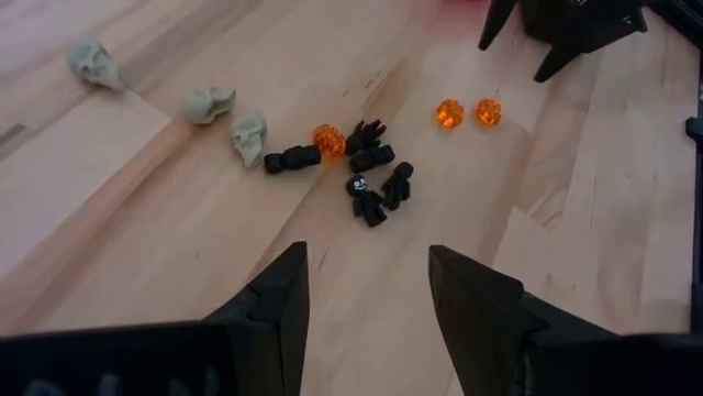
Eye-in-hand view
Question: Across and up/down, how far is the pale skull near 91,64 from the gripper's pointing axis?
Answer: 0.156 m to the left, 0.060 m up

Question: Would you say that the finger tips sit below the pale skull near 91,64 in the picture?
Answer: yes

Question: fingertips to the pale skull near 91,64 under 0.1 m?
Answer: no

